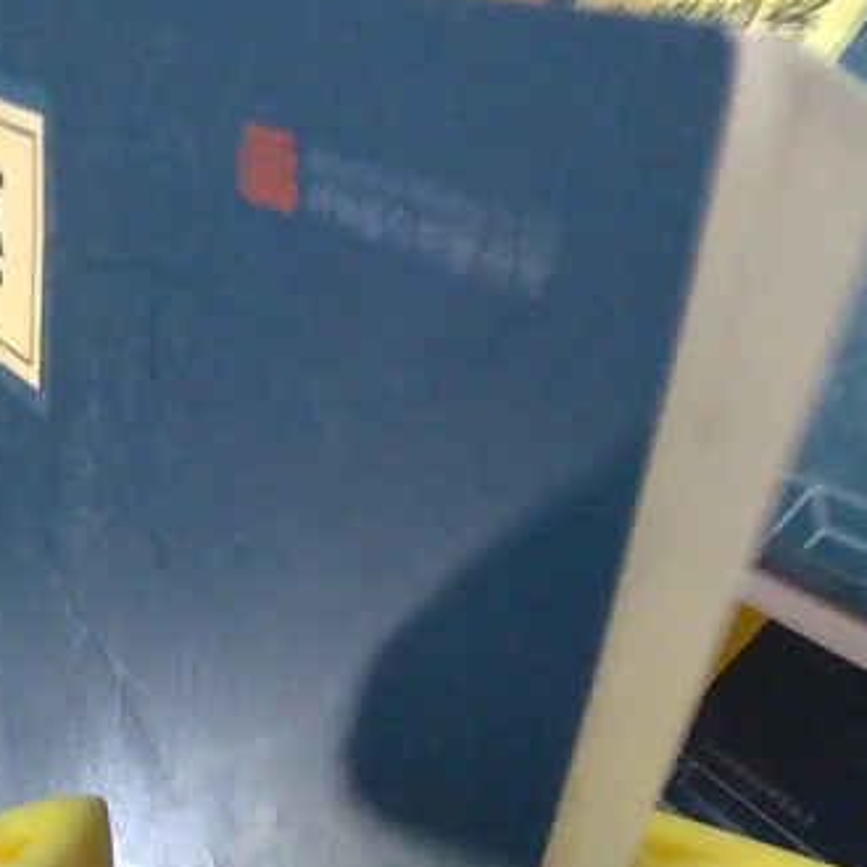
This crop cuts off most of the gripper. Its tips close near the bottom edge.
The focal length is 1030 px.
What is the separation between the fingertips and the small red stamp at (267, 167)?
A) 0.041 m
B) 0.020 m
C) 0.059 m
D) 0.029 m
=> C) 0.059 m
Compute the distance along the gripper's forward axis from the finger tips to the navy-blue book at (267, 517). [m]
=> 0.006 m
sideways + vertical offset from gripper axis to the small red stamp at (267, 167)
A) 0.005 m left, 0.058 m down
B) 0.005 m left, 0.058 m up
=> B) 0.005 m left, 0.058 m up
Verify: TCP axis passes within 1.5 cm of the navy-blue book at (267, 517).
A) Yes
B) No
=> B) No
